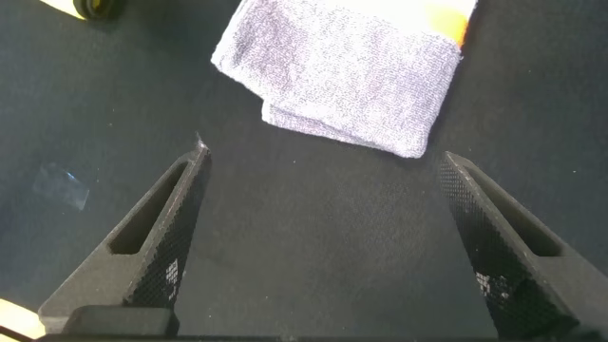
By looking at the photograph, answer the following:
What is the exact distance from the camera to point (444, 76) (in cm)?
22.2

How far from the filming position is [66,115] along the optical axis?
308mm

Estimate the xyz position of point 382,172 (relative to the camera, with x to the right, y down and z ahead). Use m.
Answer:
(0.072, -0.002, 0.276)

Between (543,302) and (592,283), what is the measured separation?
0.01 metres

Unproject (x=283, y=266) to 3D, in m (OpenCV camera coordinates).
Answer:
(-0.017, 0.087, 0.292)

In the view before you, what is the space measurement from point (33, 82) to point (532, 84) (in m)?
0.47

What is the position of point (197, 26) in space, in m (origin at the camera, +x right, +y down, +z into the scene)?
(-0.098, -0.138, 0.286)

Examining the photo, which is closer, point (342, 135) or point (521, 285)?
point (521, 285)

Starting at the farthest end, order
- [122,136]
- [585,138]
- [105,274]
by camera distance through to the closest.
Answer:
1. [122,136]
2. [585,138]
3. [105,274]

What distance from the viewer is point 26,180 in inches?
12.55

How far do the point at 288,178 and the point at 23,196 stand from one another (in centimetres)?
28.3

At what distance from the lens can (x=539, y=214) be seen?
0.861 feet

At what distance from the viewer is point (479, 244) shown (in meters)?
0.10

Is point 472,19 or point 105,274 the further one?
point 472,19

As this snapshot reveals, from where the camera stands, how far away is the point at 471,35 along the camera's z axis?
0.26m

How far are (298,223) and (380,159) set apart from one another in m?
0.10

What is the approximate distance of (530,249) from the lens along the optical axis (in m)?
0.08

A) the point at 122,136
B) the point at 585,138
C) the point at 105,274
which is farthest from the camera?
the point at 122,136

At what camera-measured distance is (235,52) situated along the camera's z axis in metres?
0.22

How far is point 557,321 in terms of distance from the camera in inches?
2.57

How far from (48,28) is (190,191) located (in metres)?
0.33

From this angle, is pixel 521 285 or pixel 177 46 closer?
pixel 521 285

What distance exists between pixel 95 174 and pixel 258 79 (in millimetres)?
206
